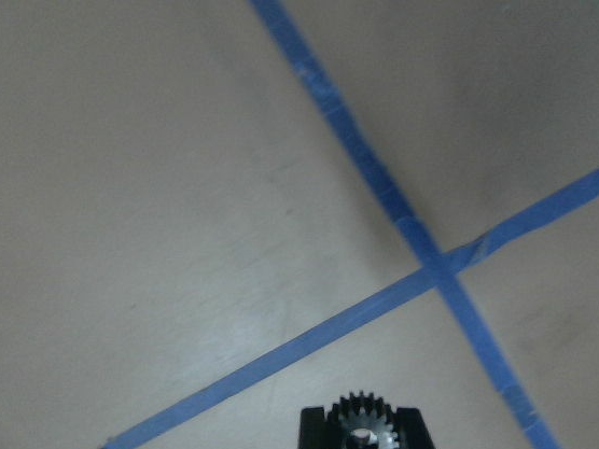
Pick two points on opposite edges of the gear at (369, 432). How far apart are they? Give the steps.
Actual size ≈ 1.7 cm
Edges: (335, 436), (393, 430)
Apparent size = sqrt((393 - 335)^2 + (436 - 430)^2) = 58 px
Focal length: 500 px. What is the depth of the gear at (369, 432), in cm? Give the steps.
Depth = focal length * actual size / apparent size = 500 * 1.7 / 58 = 14.7 cm
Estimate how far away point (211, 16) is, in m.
0.19
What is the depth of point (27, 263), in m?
0.22
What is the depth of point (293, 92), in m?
0.19
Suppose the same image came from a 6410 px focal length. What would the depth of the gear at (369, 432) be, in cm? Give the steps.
Depth = focal length * actual size / apparent size = 6410 * 1.7 / 58 = 187.9 cm
